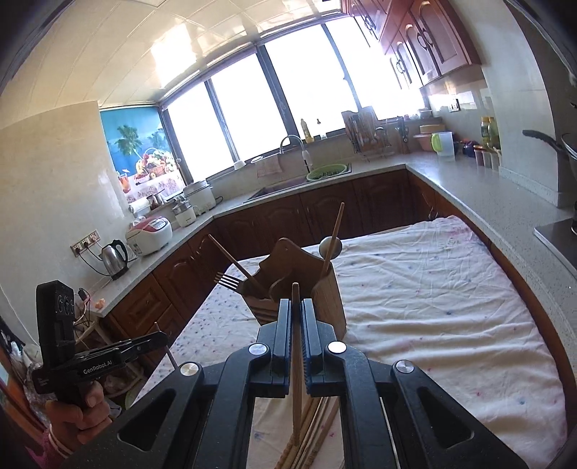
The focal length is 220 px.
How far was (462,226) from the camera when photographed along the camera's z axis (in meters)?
0.489

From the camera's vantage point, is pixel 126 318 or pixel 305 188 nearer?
pixel 126 318

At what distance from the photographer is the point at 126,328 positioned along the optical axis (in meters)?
0.831

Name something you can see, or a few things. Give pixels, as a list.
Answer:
- wooden chopstick [296,360]

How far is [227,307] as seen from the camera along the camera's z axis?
1.844 feet

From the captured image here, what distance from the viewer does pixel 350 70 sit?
147.7 cm

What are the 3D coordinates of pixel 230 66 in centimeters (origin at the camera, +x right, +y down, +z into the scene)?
(-64.1, -186.1, 164.3)

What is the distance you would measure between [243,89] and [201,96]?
516 millimetres

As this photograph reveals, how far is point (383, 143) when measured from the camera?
1.433 m

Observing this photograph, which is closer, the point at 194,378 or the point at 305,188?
the point at 194,378

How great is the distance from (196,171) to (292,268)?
2.430 meters

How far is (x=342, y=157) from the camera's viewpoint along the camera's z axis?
1.701 metres

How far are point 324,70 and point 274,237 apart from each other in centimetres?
159.7

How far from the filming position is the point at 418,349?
275 mm

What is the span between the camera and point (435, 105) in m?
1.322

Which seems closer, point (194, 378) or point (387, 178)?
point (194, 378)

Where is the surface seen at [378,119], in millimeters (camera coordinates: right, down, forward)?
(720, -1081, 1550)

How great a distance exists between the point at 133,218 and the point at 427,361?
6.575 feet
